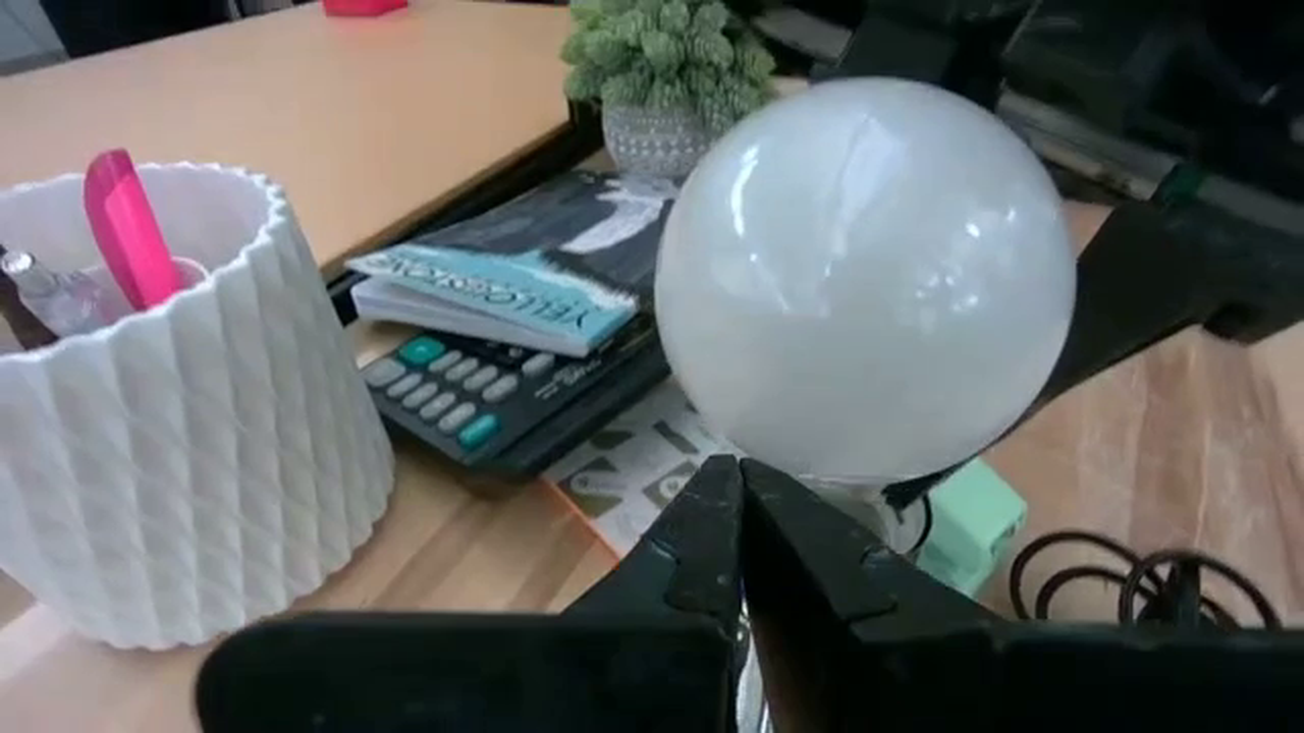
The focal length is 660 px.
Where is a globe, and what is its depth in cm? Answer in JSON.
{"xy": [866, 275], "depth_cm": 9.6}
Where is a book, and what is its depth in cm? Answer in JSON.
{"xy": [510, 286], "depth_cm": 32.2}
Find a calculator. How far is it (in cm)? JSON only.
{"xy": [479, 398], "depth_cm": 27.4}
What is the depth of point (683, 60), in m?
0.403
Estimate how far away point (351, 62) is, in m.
0.782
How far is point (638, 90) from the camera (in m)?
0.417
